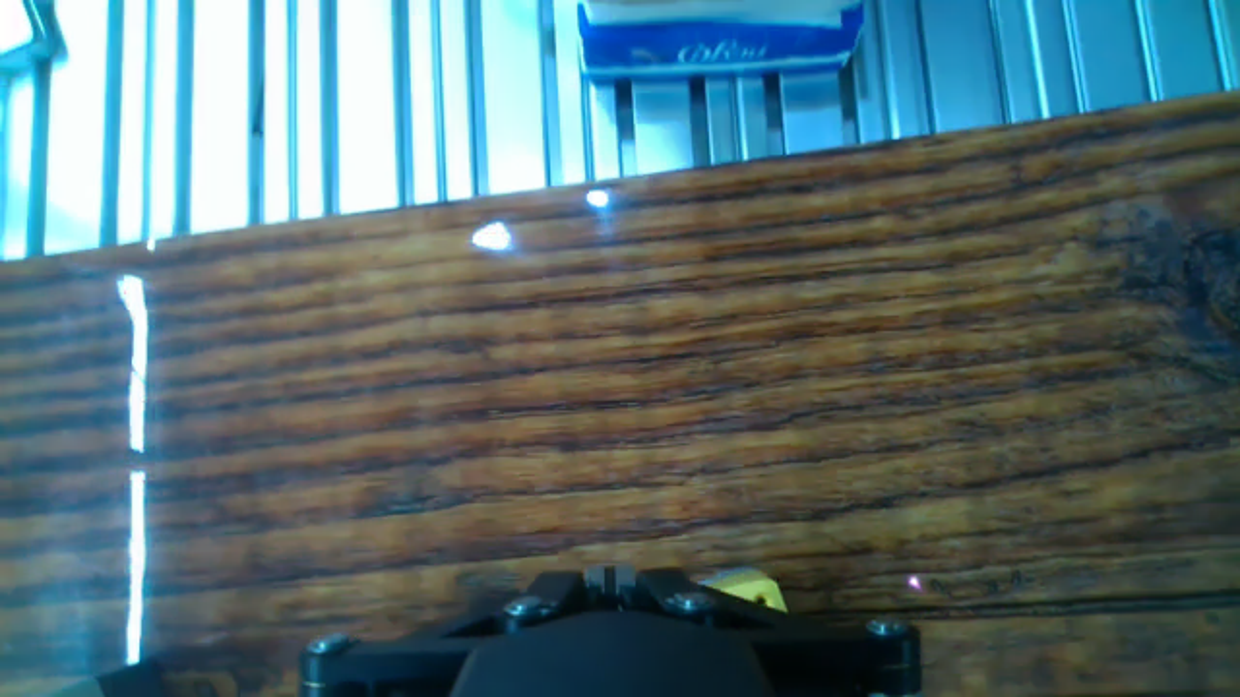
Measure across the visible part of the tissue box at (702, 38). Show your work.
Actual size ≈ 13.8 cm
Edge pixels: (582, 38), (857, 38)
Size in the image = 857 - 582 = 275 px
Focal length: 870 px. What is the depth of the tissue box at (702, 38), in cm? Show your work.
Depth = focal length × actual size / size in the image = 870 × 13.8 / 275 = 43.7 cm
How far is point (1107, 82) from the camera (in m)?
0.465
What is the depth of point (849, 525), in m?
0.430
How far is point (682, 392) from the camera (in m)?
0.443
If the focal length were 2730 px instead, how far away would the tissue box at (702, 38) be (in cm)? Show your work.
Depth = focal length × actual size / size in the image = 2730 × 13.8 / 275 = 137.0 cm
